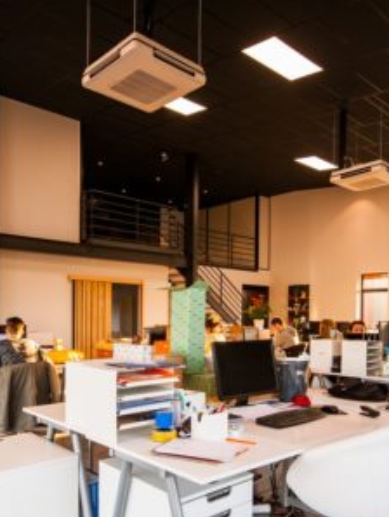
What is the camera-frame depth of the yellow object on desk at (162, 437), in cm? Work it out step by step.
Edges: (151, 436), (177, 436)
True span parallel to the image plane ≈ 12.0 cm
Span in the image = 177 − 151 = 26 px
Focal length ≈ 460 px
Depth = focal length × true span ÷ span in the image = 460 × 12.0 ÷ 26 = 212.3 cm
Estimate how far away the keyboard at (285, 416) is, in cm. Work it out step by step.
Edges: (257, 424), (320, 409)
True span parallel to the image plane ≈ 35.3 cm
Span in the image = √((320 − 257)² + (424 − 409)²) = 65 px
Depth = focal length × true span ÷ span in the image = 460 × 35.3 ÷ 65 = 249.8 cm
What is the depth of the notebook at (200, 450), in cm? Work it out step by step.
Edges: (154, 447), (241, 453)
True span parallel to the image plane ≈ 36.5 cm
Span in the image = √((241 − 154)² + (453 − 447)²) = 87 px
Depth = focal length × true span ÷ span in the image = 460 × 36.5 ÷ 87 = 193.0 cm
